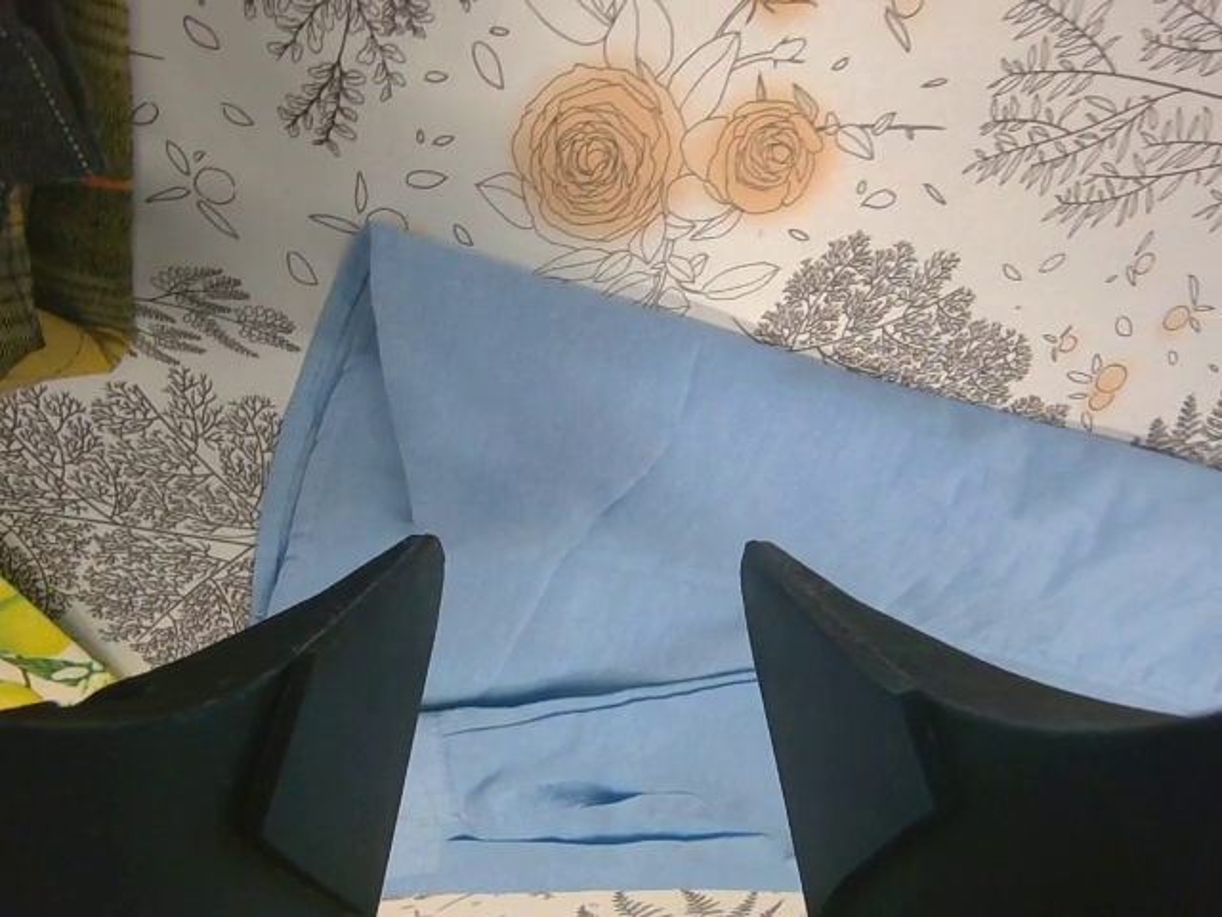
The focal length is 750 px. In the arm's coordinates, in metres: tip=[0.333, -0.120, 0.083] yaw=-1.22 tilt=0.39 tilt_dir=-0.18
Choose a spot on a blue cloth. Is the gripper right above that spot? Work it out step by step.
Blue cloth: at (592, 447)
Going straight down, the gripper lands at: (546, 422)
Error right in the picture: about 0.013 m
Error up in the picture: about -0.009 m
Picture right, in the arm's axes = (cos(yaw), sin(yaw)) = (cos(-1.22), sin(-1.22)) = (0.344, -0.939)
Picture up, in the arm's axes = (-sin(yaw), cos(yaw)) = (0.939, 0.344)
Move = error right * picture right + error up * picture up = 0.013 * (0.344, -0.939) + (-0.009) * (0.939, 0.344) = (-0.004, -0.015) m
Target = tip + move = (0.333, -0.120) + (-0.004, -0.015) = (0.329, -0.135) m
Length of the move = sqrt((-0.004)^2 + (-0.015)^2) = 0.016 m
Lined up (within 0.02 m)? 0.016 < 0.02, so yes
